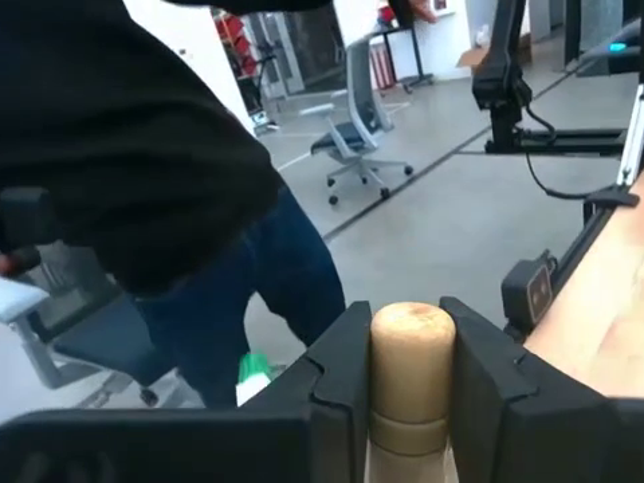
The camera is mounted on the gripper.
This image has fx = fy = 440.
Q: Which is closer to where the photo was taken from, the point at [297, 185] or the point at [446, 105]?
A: the point at [297, 185]
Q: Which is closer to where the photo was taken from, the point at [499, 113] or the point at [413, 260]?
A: the point at [499, 113]
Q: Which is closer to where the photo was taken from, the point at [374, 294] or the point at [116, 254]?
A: the point at [116, 254]
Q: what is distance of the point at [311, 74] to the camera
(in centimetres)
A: 654 cm
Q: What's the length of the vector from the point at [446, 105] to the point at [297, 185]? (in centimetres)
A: 227 cm
